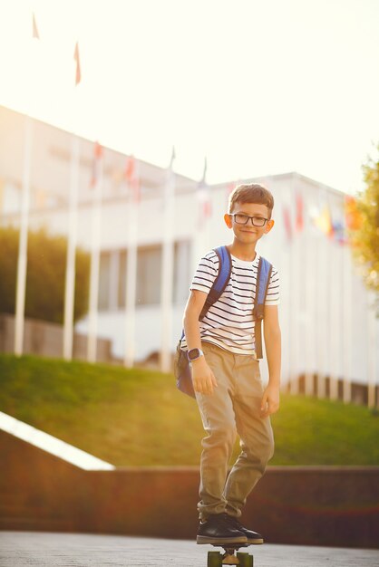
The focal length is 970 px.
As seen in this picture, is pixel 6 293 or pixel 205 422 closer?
pixel 205 422

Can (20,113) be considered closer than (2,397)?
No

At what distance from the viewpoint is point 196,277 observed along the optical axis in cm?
422

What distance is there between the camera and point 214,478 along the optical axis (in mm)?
4066

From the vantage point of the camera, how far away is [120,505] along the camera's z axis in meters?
8.30

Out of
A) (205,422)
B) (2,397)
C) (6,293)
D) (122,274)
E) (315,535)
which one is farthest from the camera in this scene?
(122,274)

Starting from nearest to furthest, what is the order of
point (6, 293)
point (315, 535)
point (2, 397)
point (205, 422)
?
point (205, 422) < point (315, 535) < point (2, 397) < point (6, 293)

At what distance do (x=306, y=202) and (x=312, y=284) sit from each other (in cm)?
207

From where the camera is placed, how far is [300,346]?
23.6 metres

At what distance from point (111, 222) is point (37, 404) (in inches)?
562

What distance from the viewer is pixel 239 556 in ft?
12.9

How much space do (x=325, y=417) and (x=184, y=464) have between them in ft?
15.5

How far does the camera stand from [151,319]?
84.5 feet

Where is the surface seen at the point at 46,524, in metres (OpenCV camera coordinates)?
(-1.29, 2.18, 8.77)

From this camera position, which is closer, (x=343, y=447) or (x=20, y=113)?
(x=343, y=447)

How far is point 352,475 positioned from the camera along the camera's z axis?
7402 millimetres

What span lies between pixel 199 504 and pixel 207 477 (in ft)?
0.46

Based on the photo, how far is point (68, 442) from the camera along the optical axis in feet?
39.6

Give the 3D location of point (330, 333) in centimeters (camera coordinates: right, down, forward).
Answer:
(347, 124, 2395)

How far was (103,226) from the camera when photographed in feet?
89.7

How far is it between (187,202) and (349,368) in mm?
5995

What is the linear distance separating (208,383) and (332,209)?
2070 centimetres

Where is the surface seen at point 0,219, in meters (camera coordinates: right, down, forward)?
(-5.45, -1.84, 28.05)
